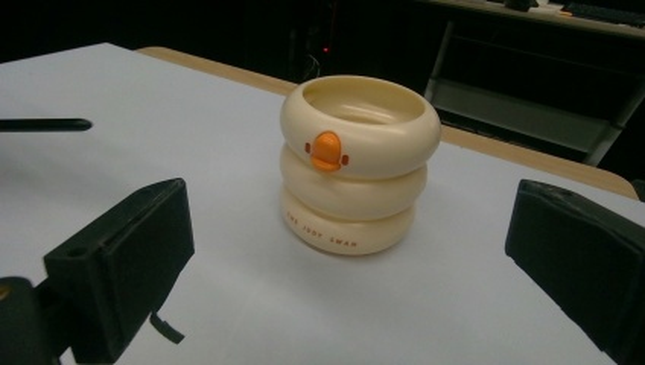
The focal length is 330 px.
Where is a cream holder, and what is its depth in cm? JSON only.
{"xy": [361, 126], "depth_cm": 17.6}
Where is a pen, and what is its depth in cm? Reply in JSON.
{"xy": [60, 125], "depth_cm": 18.8}
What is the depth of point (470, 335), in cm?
19.0
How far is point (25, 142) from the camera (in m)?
0.308
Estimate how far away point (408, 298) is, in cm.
20.7
